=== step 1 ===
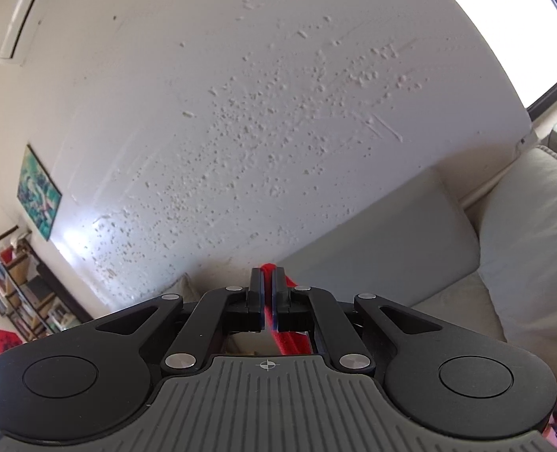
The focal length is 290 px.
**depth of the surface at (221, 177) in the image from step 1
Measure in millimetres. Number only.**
881

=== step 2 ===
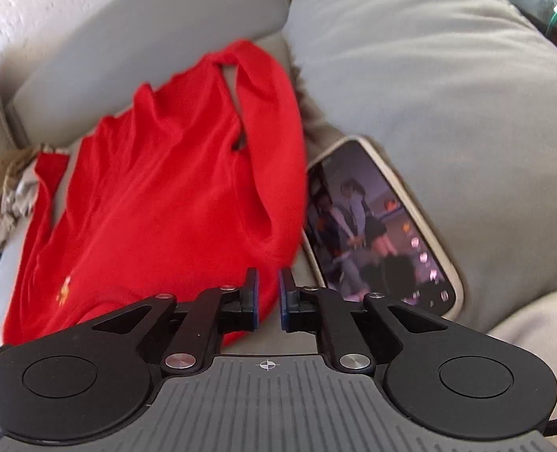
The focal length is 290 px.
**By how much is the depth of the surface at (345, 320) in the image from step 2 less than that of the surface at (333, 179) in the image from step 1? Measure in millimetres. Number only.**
716

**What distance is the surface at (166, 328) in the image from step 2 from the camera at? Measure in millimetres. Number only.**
78

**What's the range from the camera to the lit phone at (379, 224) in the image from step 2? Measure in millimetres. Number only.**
172

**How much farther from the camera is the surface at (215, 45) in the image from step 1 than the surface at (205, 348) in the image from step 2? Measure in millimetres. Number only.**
628

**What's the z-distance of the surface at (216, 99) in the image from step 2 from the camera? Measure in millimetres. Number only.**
369

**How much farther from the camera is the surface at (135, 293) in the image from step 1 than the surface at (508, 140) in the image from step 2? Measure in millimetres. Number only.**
1167

